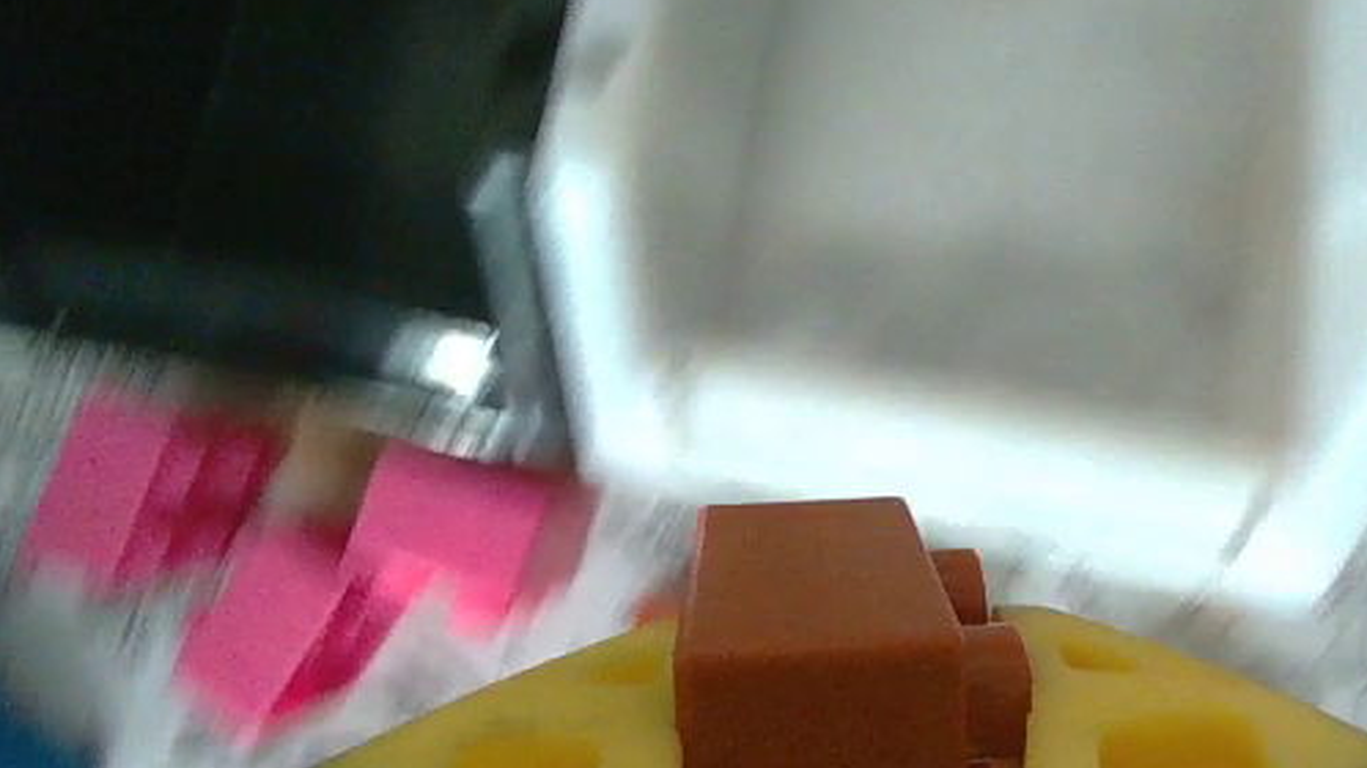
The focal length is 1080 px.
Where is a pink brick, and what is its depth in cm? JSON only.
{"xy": [289, 634], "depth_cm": 18.2}
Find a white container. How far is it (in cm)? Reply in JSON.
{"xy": [1027, 165], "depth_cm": 21.3}
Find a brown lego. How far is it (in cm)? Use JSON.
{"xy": [849, 722], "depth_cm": 6.6}
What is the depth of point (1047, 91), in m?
0.215
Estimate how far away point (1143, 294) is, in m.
0.207
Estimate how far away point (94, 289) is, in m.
0.183
